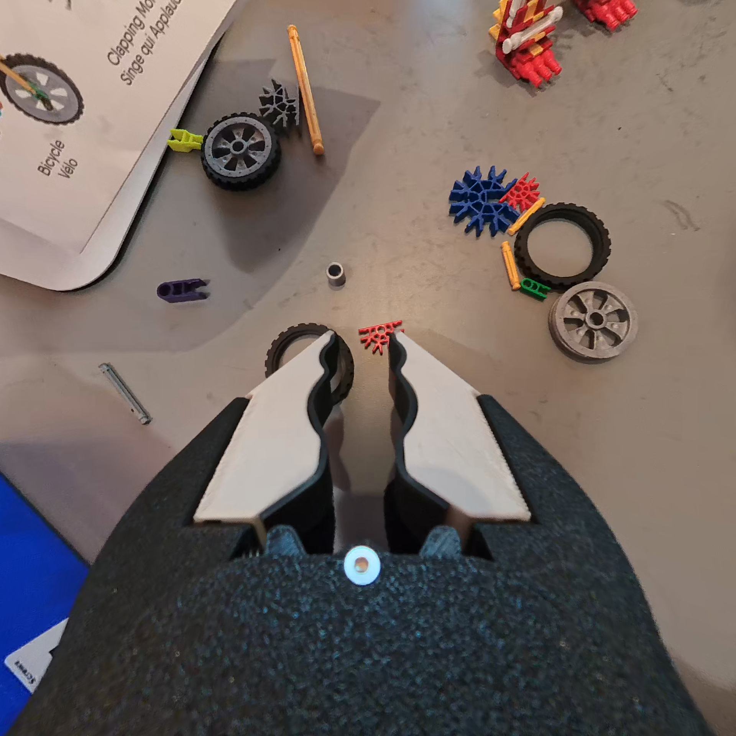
Query: Work out how far the spot at pixel (57, 230) is from the camera's viewpoint.
[A] 339 mm
[B] 95 mm
[C] 50 mm
[D] 179 mm
Result: [B] 95 mm
Query: By what amount is the spot at pixel (621, 426) deeper than the spot at pixel (45, 177)?
[A] 14 mm
[B] 29 mm
[C] 60 mm
Result: [C] 60 mm
Query: The spot at pixel (307, 9) or the spot at pixel (568, 300), which one's closer?
[A] the spot at pixel (568, 300)
[B] the spot at pixel (307, 9)
Result: [A] the spot at pixel (568, 300)
Query: how far is it the spot at pixel (621, 426) to the spot at pixel (45, 177)
[A] 129 mm
[B] 232 mm
Result: [B] 232 mm
Query: How far back from the lens is the spot at pixel (684, 656)?
[A] 129 mm
[B] 194 mm
Result: [A] 129 mm
Query: If I'm looking through this camera, how far away is the spot at pixel (704, 247)?
[A] 325 mm
[B] 675 mm
[C] 156 mm
[D] 75 mm
Result: [C] 156 mm
Query: Determine the distance from the spot at pixel (307, 9) to the spot at pixel (704, 247).
[A] 268 mm
[B] 174 mm
Result: [A] 268 mm
